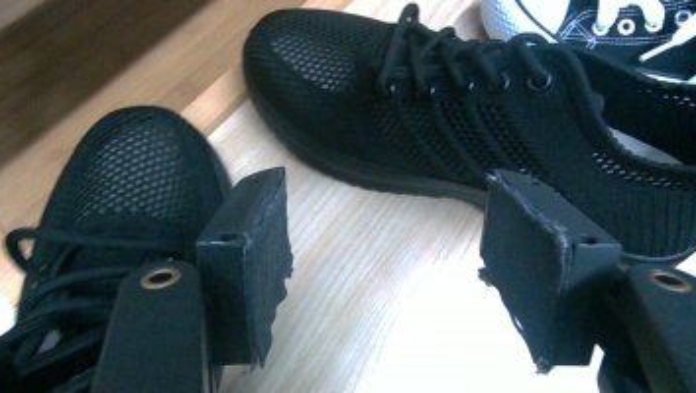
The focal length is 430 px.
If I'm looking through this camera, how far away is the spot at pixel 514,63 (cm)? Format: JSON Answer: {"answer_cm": 17.4}
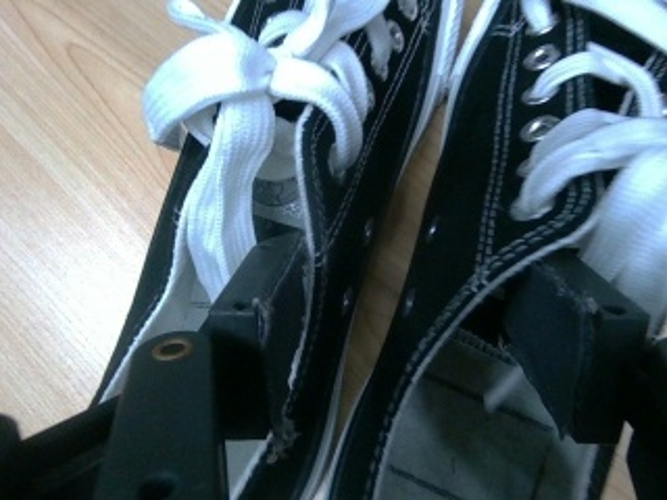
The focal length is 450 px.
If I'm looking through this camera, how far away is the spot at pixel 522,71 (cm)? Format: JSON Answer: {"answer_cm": 13.4}
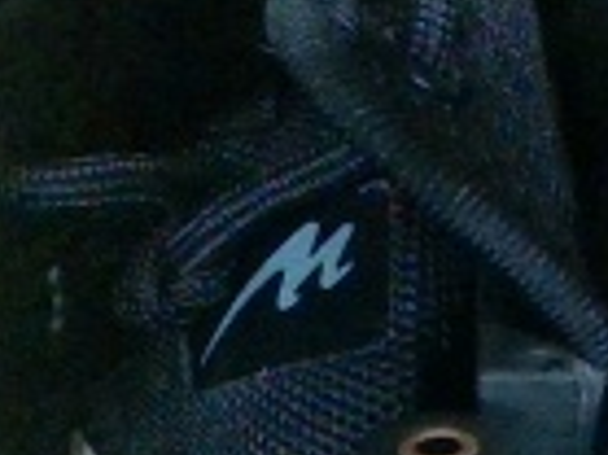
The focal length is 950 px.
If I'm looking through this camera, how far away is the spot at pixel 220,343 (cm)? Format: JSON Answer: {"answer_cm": 9.4}
